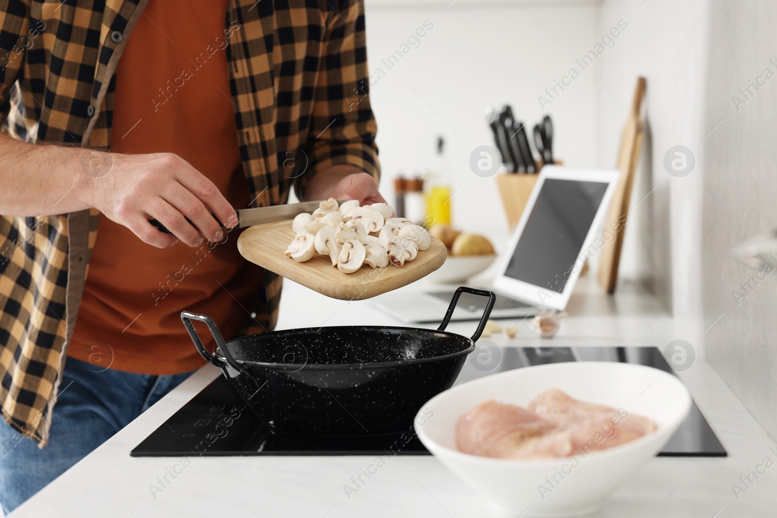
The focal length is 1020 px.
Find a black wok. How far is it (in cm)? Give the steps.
Location: (342, 371)
Edge pixels: (207, 359), (461, 366)
Size in the image = sqrt((461 - 207)^2 + (366 - 359)^2) = 254 px
Actual size ≈ 24.6 cm
Distance = focal length * actual size / size in the image = 1020 * 24.6 / 254 = 98.8 cm
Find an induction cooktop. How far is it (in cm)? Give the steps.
Location: (251, 436)
Edge pixels: (134, 450), (694, 403)
Size in the image = sqrt((694 - 134)^2 + (450 - 403)^2) = 562 px
Actual size ≈ 56.1 cm
Distance = focal length * actual size / size in the image = 1020 * 56.1 / 562 = 101.8 cm
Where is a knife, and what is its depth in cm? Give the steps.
Location: (260, 213)
Edge pixels: (155, 227), (344, 201)
Size in the image = sqrt((344 - 155)^2 + (227 - 201)^2) = 191 px
Actual size ≈ 22.3 cm
Distance = focal length * actual size / size in the image = 1020 * 22.3 / 191 = 119.1 cm
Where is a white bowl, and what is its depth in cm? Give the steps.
Location: (460, 268)
Edge pixels: (424, 279), (496, 257)
Size in the image = sqrt((496 - 424)^2 + (279 - 257)^2) = 75 px
Actual size ≈ 13.3 cm
Distance = focal length * actual size / size in the image = 1020 * 13.3 / 75 = 180.9 cm
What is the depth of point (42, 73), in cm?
119.6
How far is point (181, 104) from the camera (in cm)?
125.7
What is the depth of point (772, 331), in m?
0.989
